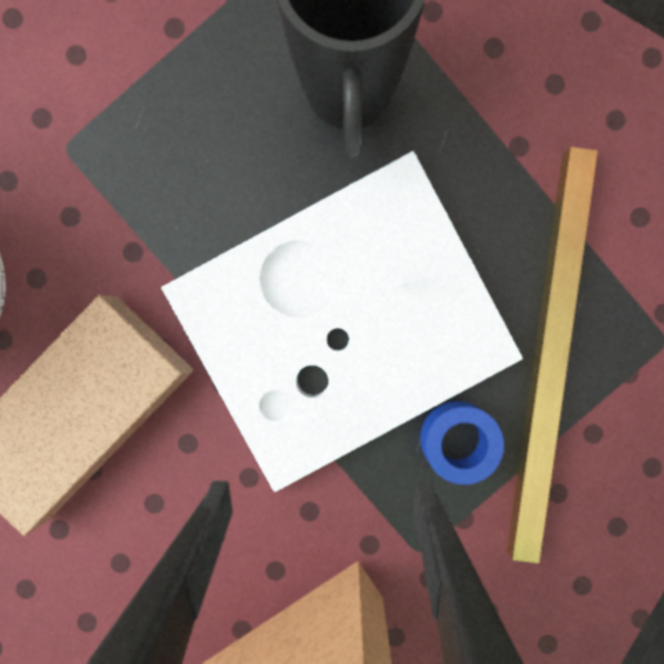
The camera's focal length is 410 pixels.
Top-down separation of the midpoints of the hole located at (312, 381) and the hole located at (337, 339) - 3cm
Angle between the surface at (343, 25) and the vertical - 7°
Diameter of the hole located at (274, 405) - 2cm
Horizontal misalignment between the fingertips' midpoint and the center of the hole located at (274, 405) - 4cm
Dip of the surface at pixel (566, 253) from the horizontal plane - 0°
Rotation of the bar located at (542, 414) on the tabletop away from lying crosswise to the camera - 83°
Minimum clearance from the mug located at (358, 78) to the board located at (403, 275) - 2cm
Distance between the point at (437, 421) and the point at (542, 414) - 8cm
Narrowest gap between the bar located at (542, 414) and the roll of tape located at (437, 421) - 2cm
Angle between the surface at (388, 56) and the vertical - 1°
